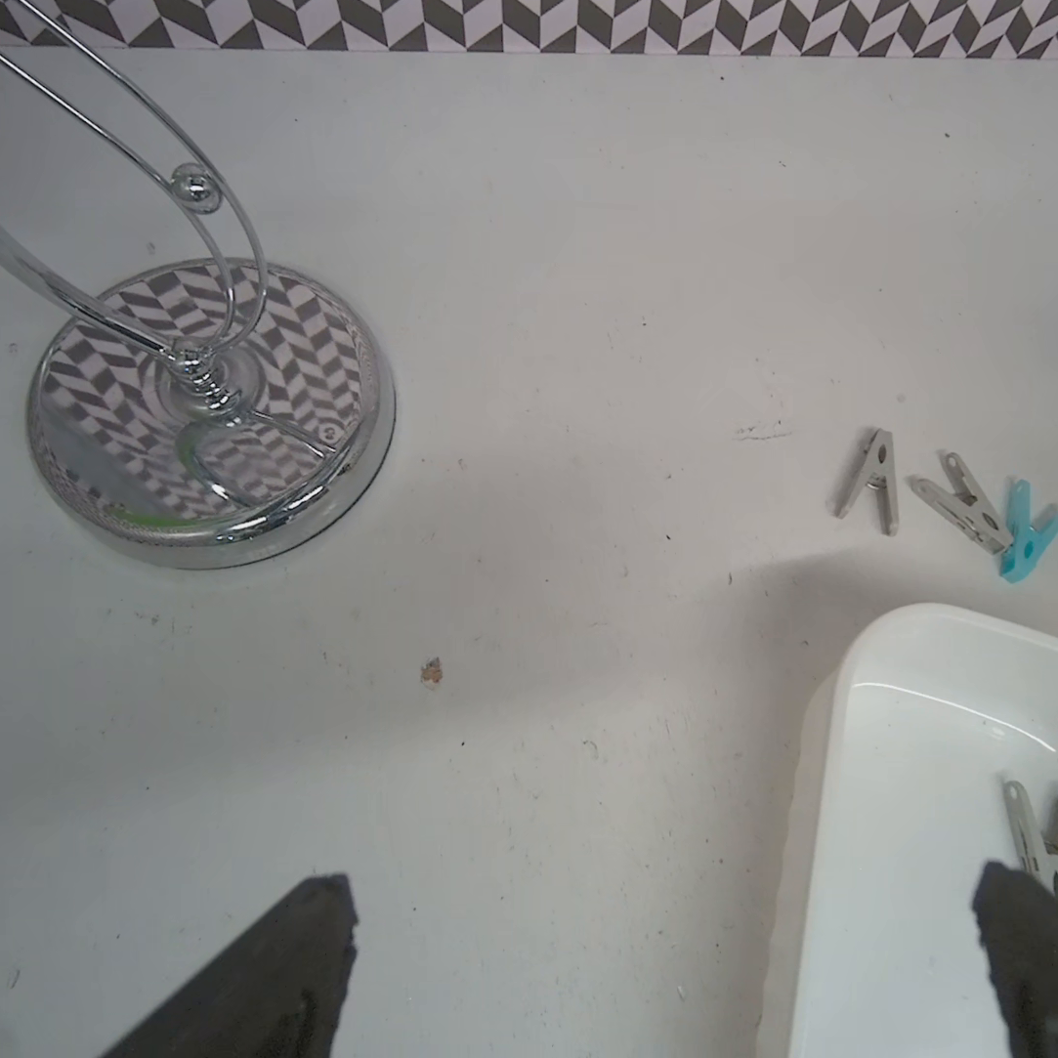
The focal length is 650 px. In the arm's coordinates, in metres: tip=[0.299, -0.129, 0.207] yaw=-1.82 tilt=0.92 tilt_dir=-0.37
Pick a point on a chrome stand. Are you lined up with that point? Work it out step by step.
Chrome stand: at (212, 426)
Going straight down, the gripper lands at: (554, 861)
Error right in the image ~ -0.167 m
Error up in the image ~ 0.168 m
Image right, in the arm's axes = (cos(yaw), sin(yaw)) = (cos(-1.82), sin(-1.82)) = (-0.247, -0.969)
Image up, in the arm's axes = (-sin(yaw), cos(yaw)) = (0.969, -0.247)
Move = error right * image right + error up * image up = -0.167 * (-0.247, -0.969) + 0.168 * (0.969, -0.247) = (0.204, 0.120) m
Target = tip + move = (0.299, -0.129) + (0.204, 0.120) = (0.503, -0.009) m
Length of the move = sqrt(0.204**2 + 0.120**2) = 0.237 m
Lined up (within 0.02 m)? 0.237 >= 0.02, so no
